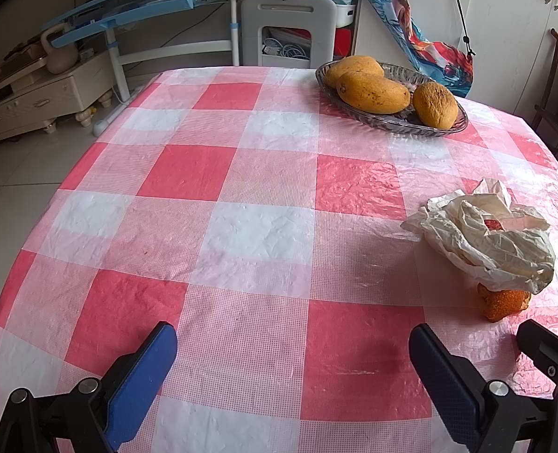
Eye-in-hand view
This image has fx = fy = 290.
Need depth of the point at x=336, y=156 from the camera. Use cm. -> Estimated at 19.3 cm.
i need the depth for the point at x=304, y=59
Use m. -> 0.921 m, roughly.
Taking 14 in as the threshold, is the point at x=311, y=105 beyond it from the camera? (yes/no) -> No
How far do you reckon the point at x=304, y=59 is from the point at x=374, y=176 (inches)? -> Straight line: 37.0 in.
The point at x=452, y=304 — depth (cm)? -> The camera is 12.1 cm from the point at x=452, y=304.
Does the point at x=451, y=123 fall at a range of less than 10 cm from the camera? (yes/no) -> No
